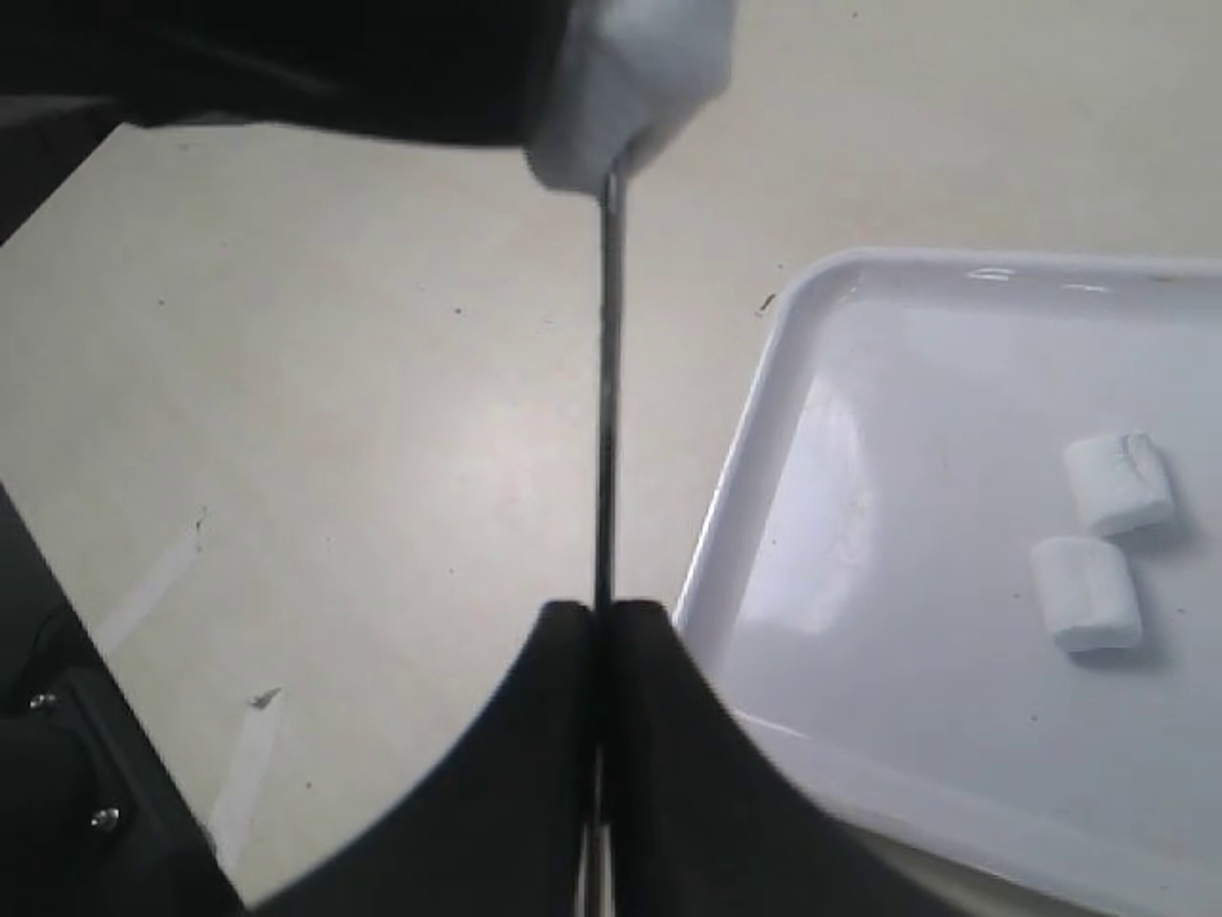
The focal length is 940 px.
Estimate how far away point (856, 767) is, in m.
0.276
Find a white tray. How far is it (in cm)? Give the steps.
Location: (860, 612)
Opposite edges: (948, 253), (948, 856)
Size in pixels = 856 − 253 = 603 px
Real size ≈ 19.9 cm
Distance from the camera = focal length × real size / size in pixels = 940 × 19.9 / 603 = 31.0 cm
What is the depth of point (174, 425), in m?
0.498
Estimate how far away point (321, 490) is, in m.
0.428
